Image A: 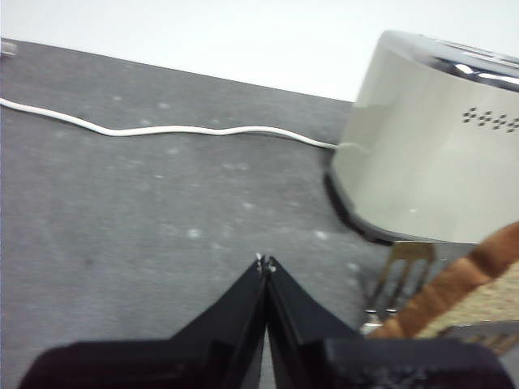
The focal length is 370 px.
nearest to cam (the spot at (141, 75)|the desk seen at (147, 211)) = desk seen at (147, 211)
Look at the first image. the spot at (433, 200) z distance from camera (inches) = 13
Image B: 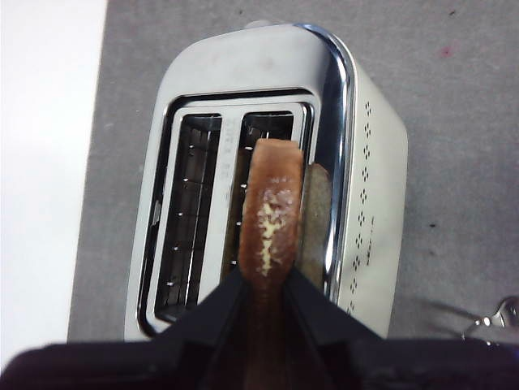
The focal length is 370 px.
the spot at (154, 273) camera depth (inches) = 10
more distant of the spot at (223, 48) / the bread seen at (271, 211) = spot at (223, 48)
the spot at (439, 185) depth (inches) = 13
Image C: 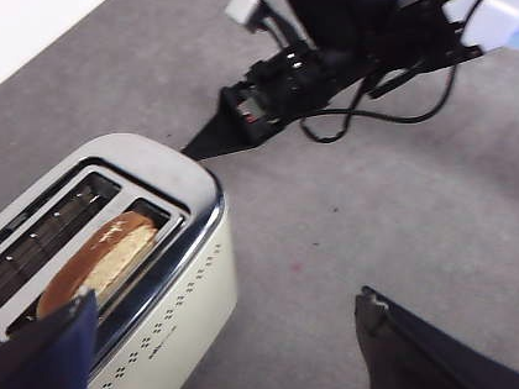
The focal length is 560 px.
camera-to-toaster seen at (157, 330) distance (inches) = 16
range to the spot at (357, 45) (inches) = 20
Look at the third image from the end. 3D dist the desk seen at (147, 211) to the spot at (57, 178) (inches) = 4
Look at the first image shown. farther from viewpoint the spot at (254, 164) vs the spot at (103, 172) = spot at (254, 164)
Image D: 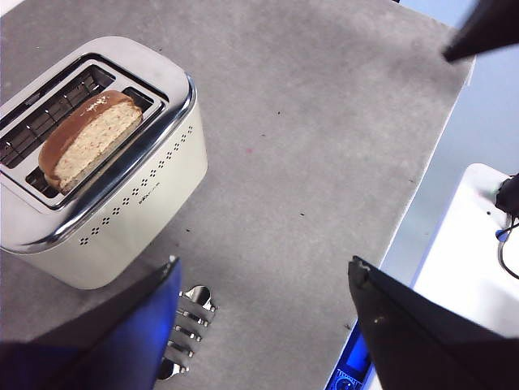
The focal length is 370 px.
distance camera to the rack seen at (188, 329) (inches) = 18
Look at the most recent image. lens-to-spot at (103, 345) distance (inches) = 3
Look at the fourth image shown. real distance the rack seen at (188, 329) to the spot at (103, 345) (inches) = 16
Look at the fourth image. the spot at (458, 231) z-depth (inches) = 21
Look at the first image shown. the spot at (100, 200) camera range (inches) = 13
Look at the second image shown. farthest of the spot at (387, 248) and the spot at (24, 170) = spot at (24, 170)
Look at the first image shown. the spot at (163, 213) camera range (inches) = 13
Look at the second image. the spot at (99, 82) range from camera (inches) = 24
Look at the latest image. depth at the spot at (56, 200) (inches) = 13
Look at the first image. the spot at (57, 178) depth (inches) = 14
